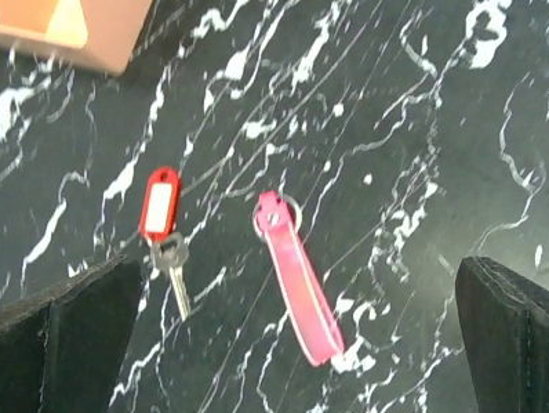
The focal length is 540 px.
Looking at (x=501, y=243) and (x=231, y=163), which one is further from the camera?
(x=231, y=163)

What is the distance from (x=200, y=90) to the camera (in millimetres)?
371

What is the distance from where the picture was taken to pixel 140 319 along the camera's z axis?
350 mm

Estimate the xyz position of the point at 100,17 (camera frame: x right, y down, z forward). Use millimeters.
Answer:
(-113, -124, 365)

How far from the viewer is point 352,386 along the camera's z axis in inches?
11.57

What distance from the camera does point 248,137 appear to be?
0.350 meters

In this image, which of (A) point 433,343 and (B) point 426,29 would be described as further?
(B) point 426,29

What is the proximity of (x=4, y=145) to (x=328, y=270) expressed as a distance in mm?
270

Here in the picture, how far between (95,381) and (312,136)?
237 mm

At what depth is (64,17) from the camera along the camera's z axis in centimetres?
42.8

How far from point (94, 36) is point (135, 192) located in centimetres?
10.5

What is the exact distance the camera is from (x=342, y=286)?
1.009 feet

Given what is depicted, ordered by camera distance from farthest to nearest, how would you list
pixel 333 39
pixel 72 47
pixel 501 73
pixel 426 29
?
pixel 72 47 → pixel 333 39 → pixel 426 29 → pixel 501 73

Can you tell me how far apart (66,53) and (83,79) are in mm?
25

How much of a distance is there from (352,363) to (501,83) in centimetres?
17.9

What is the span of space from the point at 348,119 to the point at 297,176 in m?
0.046

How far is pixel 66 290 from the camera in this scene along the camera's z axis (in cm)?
11.6

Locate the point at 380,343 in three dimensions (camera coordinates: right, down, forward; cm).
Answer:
(5.8, 7.5, 29.3)

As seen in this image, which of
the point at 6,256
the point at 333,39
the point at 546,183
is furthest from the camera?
the point at 6,256

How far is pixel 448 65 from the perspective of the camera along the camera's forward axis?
0.313m

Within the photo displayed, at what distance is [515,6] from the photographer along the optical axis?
30.6 cm

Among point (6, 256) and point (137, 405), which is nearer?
point (137, 405)

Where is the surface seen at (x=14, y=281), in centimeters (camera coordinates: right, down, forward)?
(-17.9, 5.2, 39.2)
